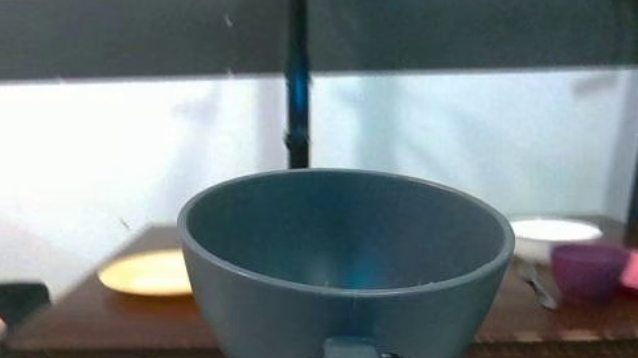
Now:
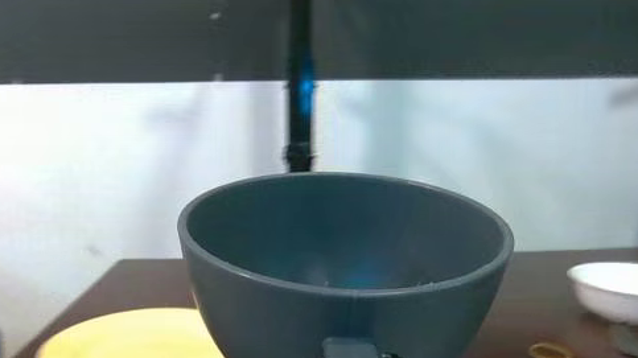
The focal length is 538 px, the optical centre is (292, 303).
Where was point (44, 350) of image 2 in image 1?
[100, 275]
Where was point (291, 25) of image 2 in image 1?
[289, 30]
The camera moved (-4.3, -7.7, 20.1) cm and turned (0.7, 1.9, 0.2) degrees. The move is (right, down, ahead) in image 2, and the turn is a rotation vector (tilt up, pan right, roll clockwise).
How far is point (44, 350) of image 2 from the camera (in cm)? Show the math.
Match in image 1: (100, 275)
Lens distortion: small
Corrected for the turn = (100, 275) rotated by (-0.7, -1.9, -0.2) degrees = (80, 282)
Shift in y = 282 − 350 = -68 px
Pixels from centre = 282 − 303 = -21 px
Depth = (focal length × move down − pixels from centre × move ahead) ÷ shift = (538 × (-7.7) − (-21) × 20.1) ÷ (-68) = (-4142.6 − (-422.1)) ÷ (-68) = -3720.5 ÷ (-68) = 54.7 cm
